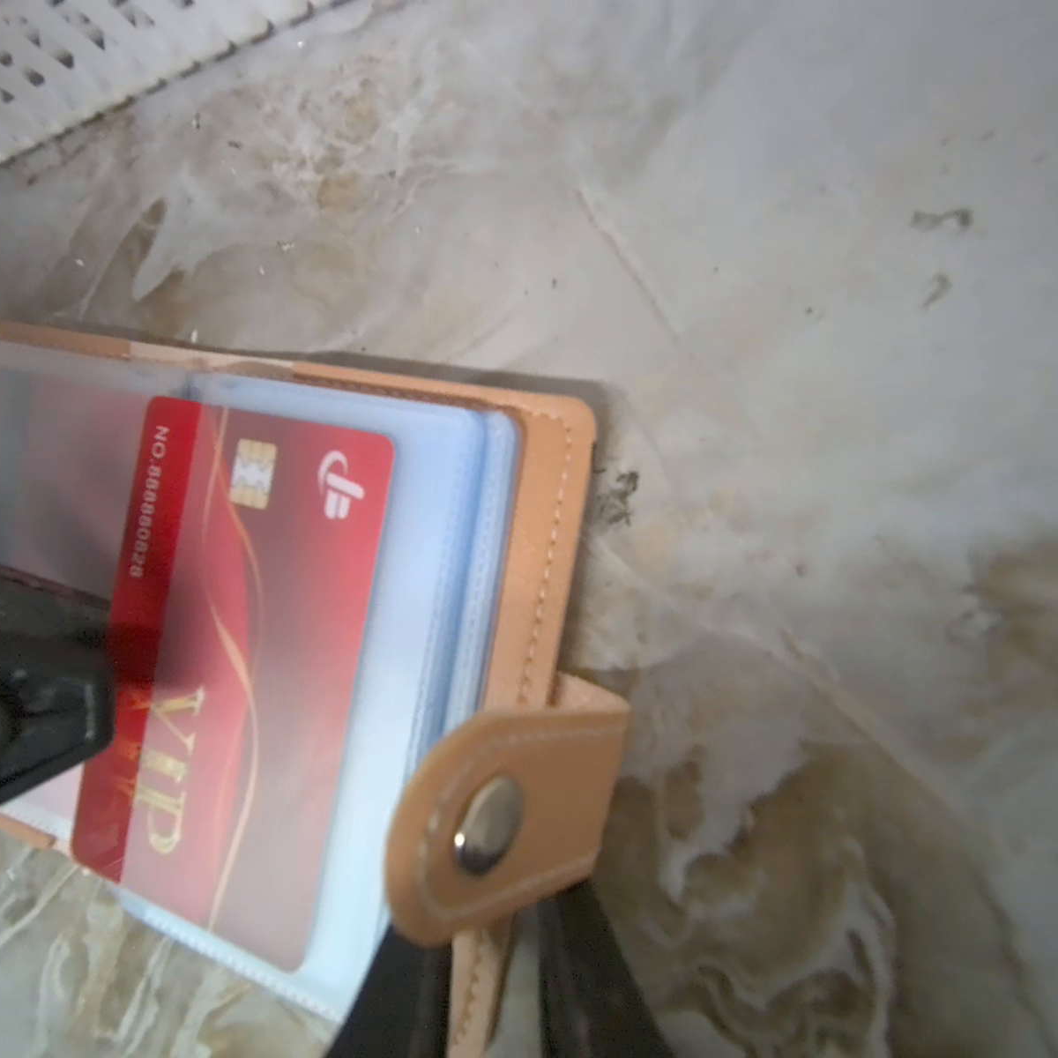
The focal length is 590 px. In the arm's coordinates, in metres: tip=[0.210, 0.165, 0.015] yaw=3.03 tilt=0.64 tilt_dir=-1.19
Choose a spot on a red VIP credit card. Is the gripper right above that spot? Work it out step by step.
Red VIP credit card: pixel (258, 494)
Spot straight below the gripper: (507, 854)
Error right in the picture: about -0.041 m
Error up in the picture: about 0.056 m
Picture right, in the arm's axes = (cos(yaw), sin(yaw)) = (cos(3.03), sin(3.03)) = (-0.994, 0.111)
Picture up, in the arm's axes = (-sin(yaw), cos(yaw)) = (-0.111, -0.994)
Move = error right * picture right + error up * picture up = -0.041 * (-0.994, 0.111) + 0.056 * (-0.111, -0.994) = (0.035, -0.060) m
Goal = tip + move = (0.210, 0.165) + (0.035, -0.060) = (0.245, 0.105) m
Length of the move = sqrt(0.035^2 + (-0.060)^2) = 0.069 m
Lined up (within 0.02 m)? 0.069 >= 0.02, so no
